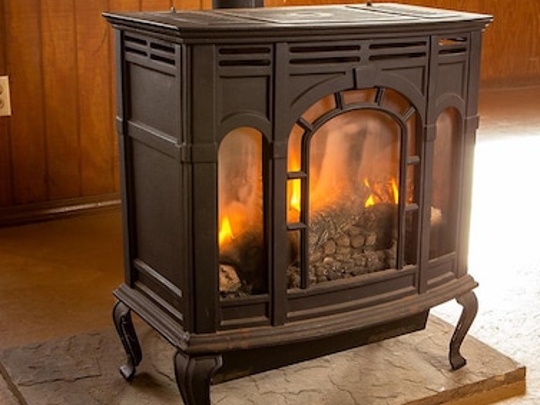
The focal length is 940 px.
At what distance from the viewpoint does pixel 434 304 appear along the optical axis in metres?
1.76

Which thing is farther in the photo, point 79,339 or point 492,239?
point 492,239

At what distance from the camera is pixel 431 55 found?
5.41ft

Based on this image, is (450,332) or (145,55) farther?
(450,332)

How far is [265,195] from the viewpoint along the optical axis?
157cm

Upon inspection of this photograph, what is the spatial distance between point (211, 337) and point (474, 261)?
117 cm

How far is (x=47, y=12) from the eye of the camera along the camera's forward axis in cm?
274

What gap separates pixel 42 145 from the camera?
9.28 ft

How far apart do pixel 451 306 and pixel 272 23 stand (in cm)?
101

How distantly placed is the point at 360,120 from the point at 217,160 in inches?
11.7

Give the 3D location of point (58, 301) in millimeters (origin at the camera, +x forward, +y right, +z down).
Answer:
(2243, -497, 232)

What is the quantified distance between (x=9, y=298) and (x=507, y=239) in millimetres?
1378

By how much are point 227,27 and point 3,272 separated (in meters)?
1.26

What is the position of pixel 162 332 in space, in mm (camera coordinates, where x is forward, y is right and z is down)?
(1622, -183, 223)

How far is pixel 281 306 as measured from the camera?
63.1 inches

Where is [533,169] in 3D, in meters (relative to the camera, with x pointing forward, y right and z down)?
(3.45, 0.99, -0.12)

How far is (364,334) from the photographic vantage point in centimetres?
184

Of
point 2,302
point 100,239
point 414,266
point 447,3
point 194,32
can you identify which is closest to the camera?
point 194,32

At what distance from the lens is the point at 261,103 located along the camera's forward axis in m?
1.51

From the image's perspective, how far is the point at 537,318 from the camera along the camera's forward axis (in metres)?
2.14

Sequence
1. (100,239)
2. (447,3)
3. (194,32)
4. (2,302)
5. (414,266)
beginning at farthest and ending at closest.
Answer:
(447,3)
(100,239)
(2,302)
(414,266)
(194,32)

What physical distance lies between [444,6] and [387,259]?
11.4ft

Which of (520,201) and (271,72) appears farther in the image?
(520,201)
